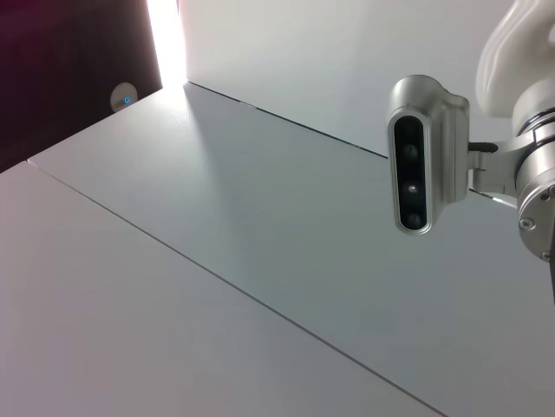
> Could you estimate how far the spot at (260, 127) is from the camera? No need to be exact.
Somewhere near 103 centimetres.
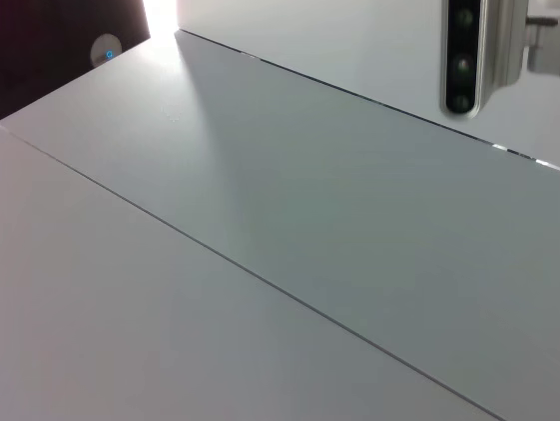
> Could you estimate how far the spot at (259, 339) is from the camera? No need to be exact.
Somewhere near 64 centimetres.
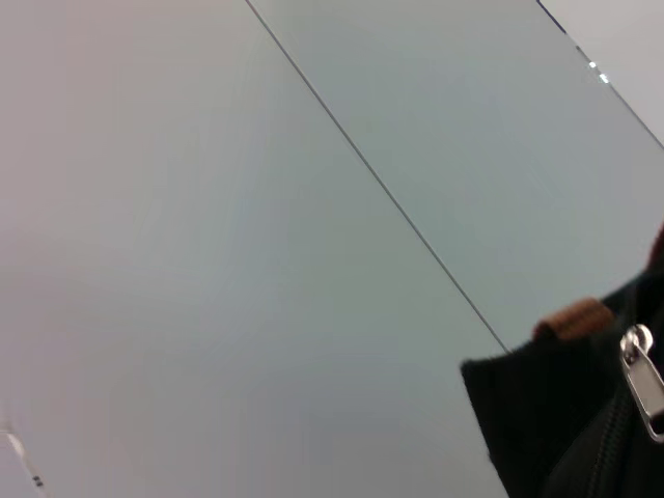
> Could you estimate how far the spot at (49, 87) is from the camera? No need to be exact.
Somewhere near 56 centimetres.
